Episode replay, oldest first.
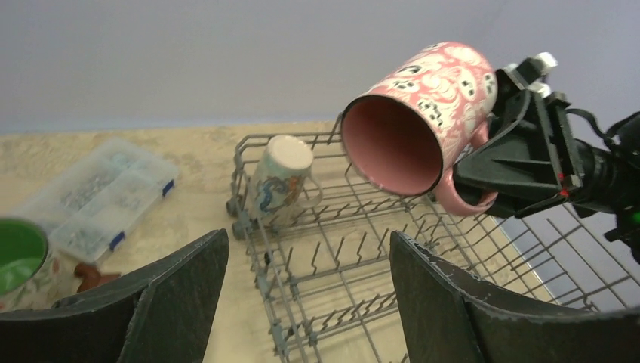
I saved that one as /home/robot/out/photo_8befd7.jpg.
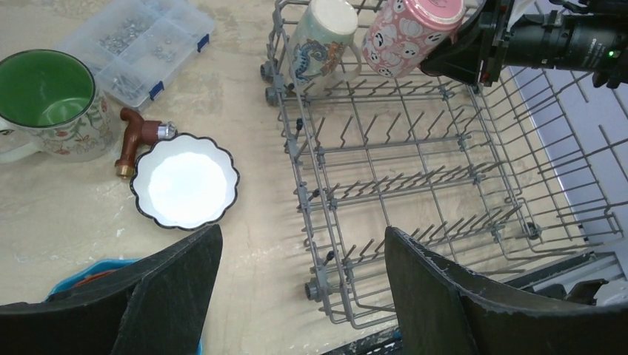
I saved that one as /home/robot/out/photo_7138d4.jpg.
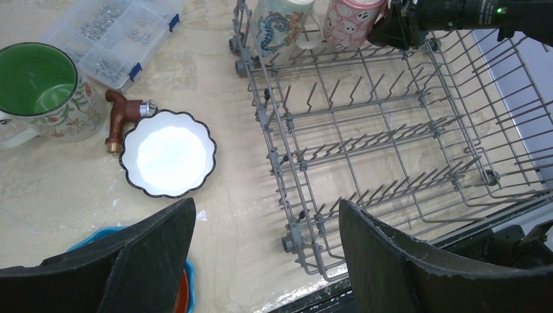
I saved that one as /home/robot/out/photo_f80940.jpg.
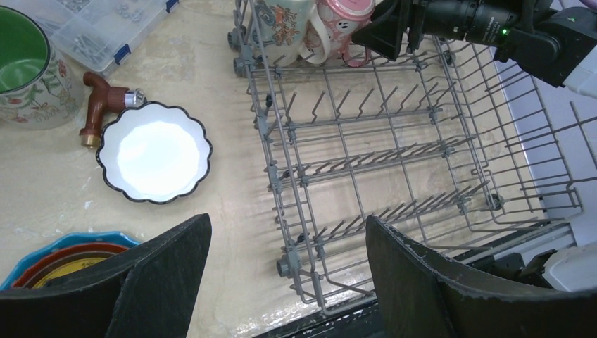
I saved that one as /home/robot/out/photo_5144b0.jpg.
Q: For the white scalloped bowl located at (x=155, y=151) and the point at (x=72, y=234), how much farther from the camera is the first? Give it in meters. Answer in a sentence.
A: Relative to the camera, the white scalloped bowl located at (x=155, y=151) is deeper than the point at (x=72, y=234) by 0.065 meters.
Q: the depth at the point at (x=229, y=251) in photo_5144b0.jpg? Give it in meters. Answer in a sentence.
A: From where the picture was taken, the point at (x=229, y=251) in photo_5144b0.jpg is about 0.454 meters away.
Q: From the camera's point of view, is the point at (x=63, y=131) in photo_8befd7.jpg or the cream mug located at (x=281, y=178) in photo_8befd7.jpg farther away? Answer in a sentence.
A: For the cream mug located at (x=281, y=178) in photo_8befd7.jpg versus the point at (x=63, y=131) in photo_8befd7.jpg, the deeper object is the point at (x=63, y=131) in photo_8befd7.jpg.
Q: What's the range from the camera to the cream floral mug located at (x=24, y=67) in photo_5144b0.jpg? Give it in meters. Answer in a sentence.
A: The camera's distance to the cream floral mug located at (x=24, y=67) in photo_5144b0.jpg comes out to 0.401 meters.
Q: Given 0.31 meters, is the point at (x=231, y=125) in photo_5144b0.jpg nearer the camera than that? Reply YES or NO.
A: NO
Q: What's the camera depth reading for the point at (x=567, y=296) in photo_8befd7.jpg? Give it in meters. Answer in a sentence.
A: The camera is separated from the point at (x=567, y=296) in photo_8befd7.jpg by 0.728 meters.
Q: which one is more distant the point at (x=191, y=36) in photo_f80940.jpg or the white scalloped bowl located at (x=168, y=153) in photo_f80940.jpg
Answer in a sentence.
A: Of the point at (x=191, y=36) in photo_f80940.jpg and the white scalloped bowl located at (x=168, y=153) in photo_f80940.jpg, the one farther from the camera is the point at (x=191, y=36) in photo_f80940.jpg.
